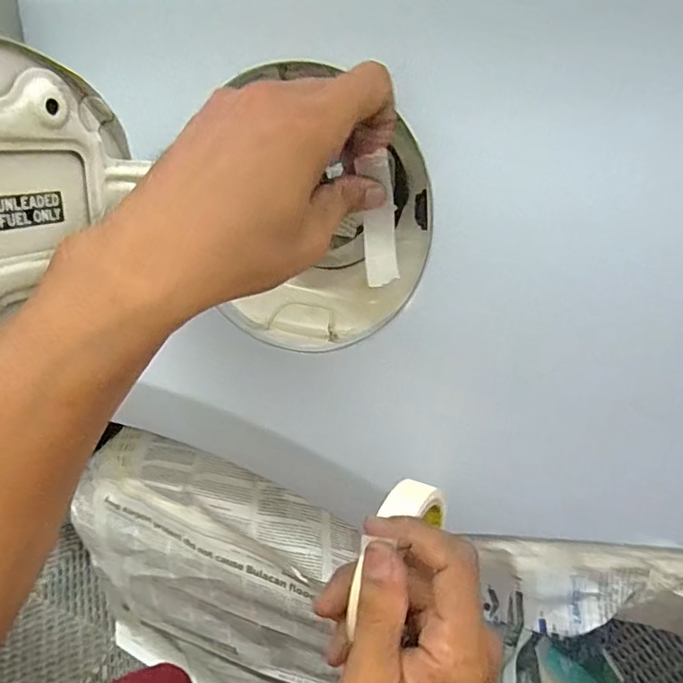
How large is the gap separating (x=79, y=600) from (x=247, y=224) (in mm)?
1053

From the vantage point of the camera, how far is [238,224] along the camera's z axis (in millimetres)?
222

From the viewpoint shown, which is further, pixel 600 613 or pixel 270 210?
pixel 600 613

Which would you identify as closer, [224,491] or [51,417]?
[51,417]

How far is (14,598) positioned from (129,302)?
14.8 centimetres

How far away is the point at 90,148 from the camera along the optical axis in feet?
0.98

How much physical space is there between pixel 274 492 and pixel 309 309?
0.21 m

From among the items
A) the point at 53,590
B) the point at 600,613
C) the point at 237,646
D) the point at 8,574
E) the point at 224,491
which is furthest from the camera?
the point at 53,590

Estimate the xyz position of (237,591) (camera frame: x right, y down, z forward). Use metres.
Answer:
(-0.109, 0.260, 0.554)

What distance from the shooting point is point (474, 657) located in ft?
0.76

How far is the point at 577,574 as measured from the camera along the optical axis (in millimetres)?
359

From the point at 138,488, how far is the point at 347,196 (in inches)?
17.15

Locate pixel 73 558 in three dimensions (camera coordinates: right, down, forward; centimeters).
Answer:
(-53.6, 43.5, 106.4)

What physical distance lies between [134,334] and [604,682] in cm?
77.4

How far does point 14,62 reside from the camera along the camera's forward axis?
25.7 centimetres

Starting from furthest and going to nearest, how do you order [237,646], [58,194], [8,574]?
[237,646] → [58,194] → [8,574]

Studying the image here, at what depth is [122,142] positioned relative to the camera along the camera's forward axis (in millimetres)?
315

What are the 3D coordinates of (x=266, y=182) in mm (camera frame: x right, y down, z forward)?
(-32, -67, 224)

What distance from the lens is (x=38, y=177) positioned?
0.28 metres

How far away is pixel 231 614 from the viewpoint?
0.60 meters

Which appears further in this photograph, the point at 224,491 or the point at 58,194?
the point at 224,491

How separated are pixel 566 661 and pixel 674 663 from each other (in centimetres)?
40.9

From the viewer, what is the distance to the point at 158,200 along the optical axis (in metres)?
0.22
